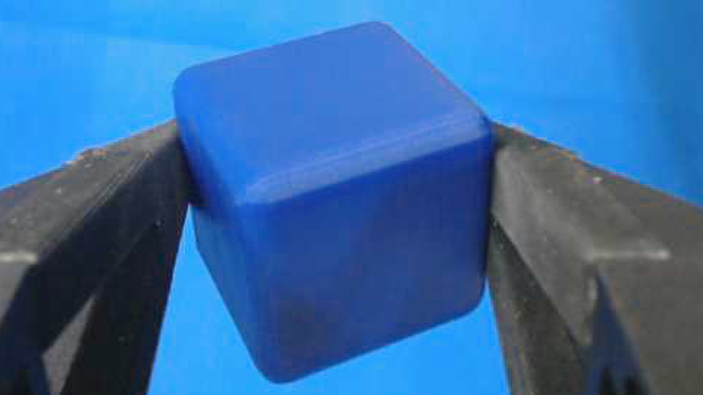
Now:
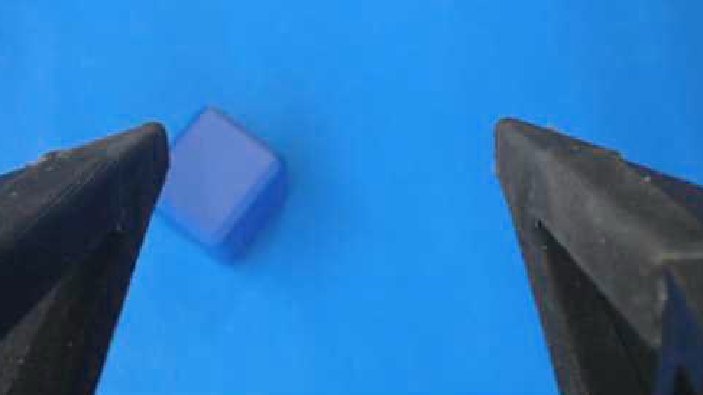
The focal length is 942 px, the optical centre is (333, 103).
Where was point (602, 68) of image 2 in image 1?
hidden
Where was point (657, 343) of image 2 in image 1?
on the gripper
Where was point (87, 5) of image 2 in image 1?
hidden
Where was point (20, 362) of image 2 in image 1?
on the gripper
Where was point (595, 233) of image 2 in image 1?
on the gripper
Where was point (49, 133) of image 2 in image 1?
hidden
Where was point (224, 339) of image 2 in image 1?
out of view
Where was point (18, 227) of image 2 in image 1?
on the gripper
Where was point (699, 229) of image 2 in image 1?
on the gripper
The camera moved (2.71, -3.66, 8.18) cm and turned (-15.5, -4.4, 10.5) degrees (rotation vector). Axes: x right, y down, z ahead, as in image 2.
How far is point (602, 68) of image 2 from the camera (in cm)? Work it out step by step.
Same point in image 1: hidden, so can't triangulate
Depth by eye ≈ 39.6 cm
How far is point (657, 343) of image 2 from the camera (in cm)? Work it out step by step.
Same point in image 1: it moves with the camera, so can't triangulate
Depth by eye ≈ 9.3 cm
